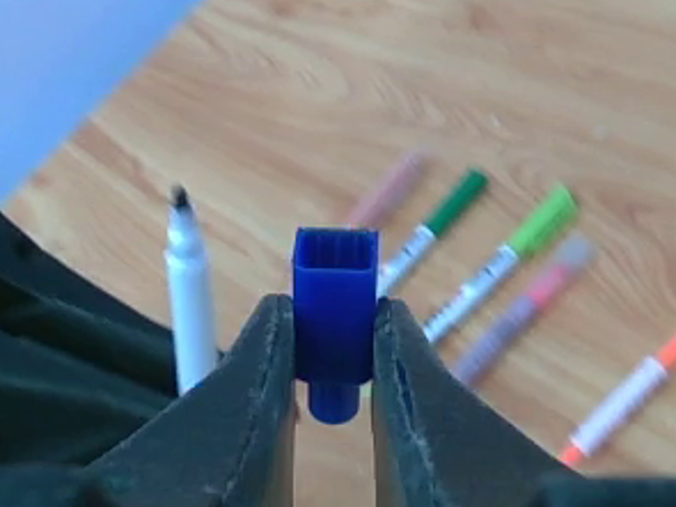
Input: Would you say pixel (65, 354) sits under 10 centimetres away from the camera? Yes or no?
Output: No
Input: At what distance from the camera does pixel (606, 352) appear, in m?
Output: 0.390 metres
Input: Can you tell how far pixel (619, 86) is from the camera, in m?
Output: 0.474 metres
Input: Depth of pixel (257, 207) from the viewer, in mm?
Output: 561 millimetres
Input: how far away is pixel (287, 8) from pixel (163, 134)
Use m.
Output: 0.138 metres
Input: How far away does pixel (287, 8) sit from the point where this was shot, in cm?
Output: 68.6 centimetres
